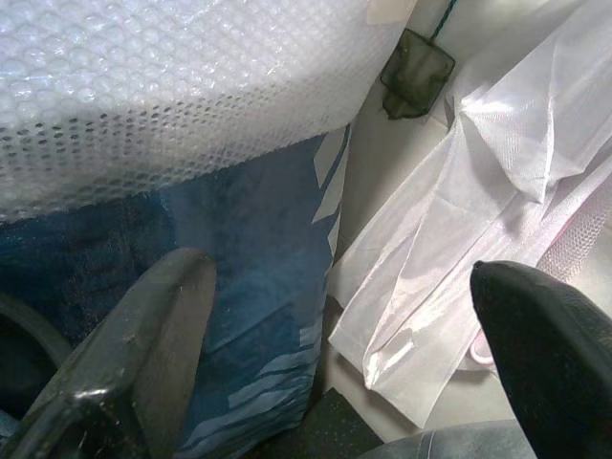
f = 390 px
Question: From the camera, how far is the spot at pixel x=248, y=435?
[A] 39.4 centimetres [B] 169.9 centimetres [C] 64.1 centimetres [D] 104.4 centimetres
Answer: C

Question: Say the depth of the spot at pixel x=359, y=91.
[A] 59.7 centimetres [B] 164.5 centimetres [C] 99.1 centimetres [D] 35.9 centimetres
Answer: D

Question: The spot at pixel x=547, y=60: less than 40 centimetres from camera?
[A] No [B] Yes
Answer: B

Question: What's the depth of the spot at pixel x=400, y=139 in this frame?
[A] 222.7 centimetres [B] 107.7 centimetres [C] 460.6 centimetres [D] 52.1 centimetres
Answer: D

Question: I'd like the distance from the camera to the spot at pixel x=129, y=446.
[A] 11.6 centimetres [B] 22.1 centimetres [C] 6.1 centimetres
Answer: C

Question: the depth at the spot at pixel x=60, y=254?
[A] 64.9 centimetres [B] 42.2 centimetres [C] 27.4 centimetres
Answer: C

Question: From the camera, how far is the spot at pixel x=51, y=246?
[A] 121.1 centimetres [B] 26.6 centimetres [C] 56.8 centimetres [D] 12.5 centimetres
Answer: B

